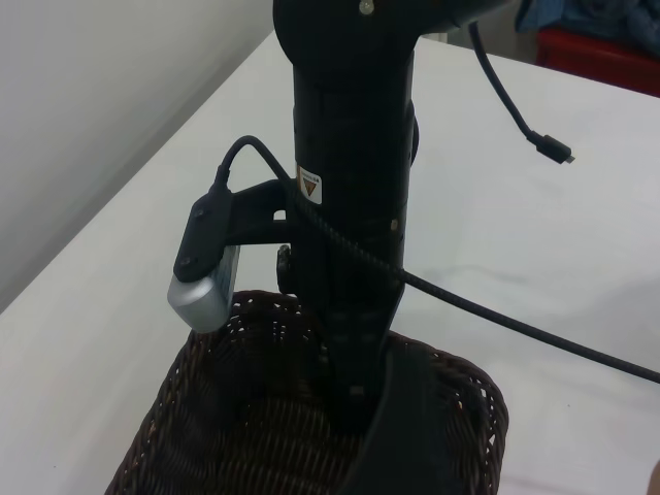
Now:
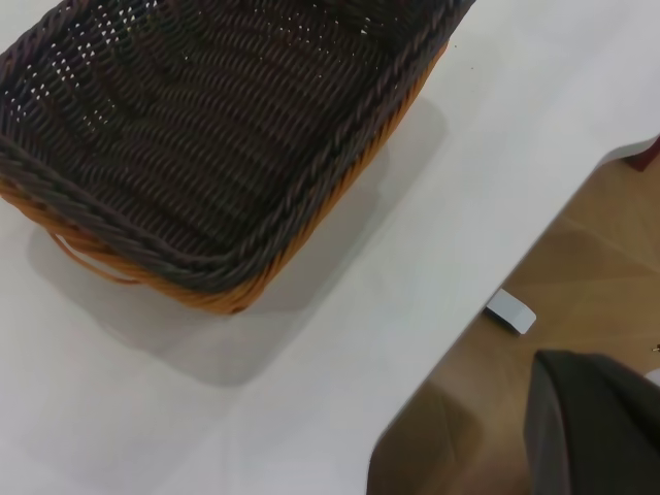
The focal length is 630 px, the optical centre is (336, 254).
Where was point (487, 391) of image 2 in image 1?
out of view
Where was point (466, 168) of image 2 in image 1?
out of view
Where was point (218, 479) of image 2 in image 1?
out of view
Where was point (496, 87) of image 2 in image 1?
[531, 399]
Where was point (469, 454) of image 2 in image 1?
out of view
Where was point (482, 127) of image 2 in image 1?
[533, 461]
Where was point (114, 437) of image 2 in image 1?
out of view
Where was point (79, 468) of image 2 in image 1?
out of view
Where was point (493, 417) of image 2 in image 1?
out of view
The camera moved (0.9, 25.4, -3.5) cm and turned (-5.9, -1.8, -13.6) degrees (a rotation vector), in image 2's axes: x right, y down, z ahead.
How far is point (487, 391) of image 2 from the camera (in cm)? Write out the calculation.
Same point in image 1: out of view, so can't triangulate
Depth ~ 120.0 cm
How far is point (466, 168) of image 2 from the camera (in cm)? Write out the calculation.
Same point in image 1: out of view, so can't triangulate
Depth ~ 52.1 cm
